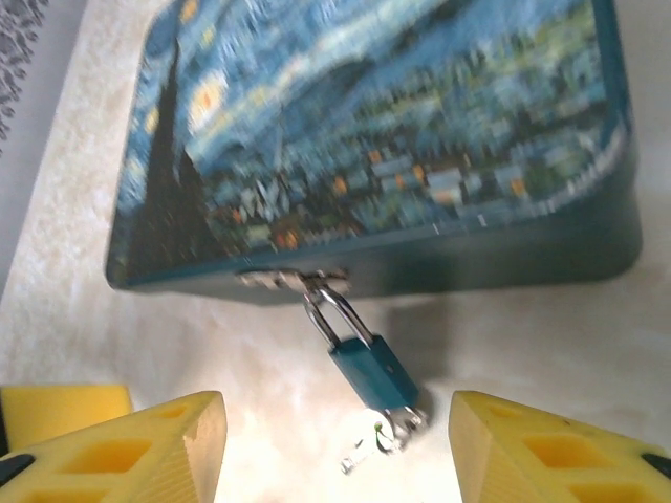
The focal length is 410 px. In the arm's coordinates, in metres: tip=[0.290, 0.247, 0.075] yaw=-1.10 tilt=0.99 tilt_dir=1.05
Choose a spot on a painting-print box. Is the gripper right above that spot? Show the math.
Painting-print box: at (417, 146)
Where the gripper would land: (457, 405)
Error right in the image: about 0.032 m (measured in the arm's xy plane; from this camera angle, the point appears left of the landing spot)
Error up in the image: about 0.050 m
Image right, in the arm's axes = (cos(yaw), sin(yaw)) = (cos(-1.10), sin(-1.10)) = (0.454, -0.891)
Image up, in the arm's axes = (-sin(yaw), cos(yaw)) = (0.891, 0.454)
Move = error right * image right + error up * image up = 0.032 * (0.454, -0.891) + 0.050 * (0.891, 0.454) = (0.059, -0.006) m
Target = tip + move = (0.290, 0.247) + (0.059, -0.006) = (0.349, 0.241) m
Length of the move = sqrt(0.059^2 + (-0.006)^2) = 0.059 m
Lined up (within 0.02 m)? 0.059 >= 0.02, so no
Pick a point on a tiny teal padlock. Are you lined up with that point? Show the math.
Tiny teal padlock: at (364, 358)
Where the gripper would land: (457, 405)
Error right in the image: about -0.017 m
Error up in the image: about 0.014 m
Image right, in the arm's axes = (cos(yaw), sin(yaw)) = (cos(-1.10), sin(-1.10)) = (0.454, -0.891)
Image up, in the arm's axes = (-sin(yaw), cos(yaw)) = (0.891, 0.454)
Move = error right * image right + error up * image up = -0.017 * (0.454, -0.891) + 0.014 * (0.891, 0.454) = (0.005, 0.022) m
Target = tip + move = (0.290, 0.247) + (0.005, 0.022) = (0.295, 0.269) m
Length of the move = sqrt(0.005^2 + 0.022^2) = 0.023 m
Lined up (within 0.02 m)? 0.023 >= 0.02, so no
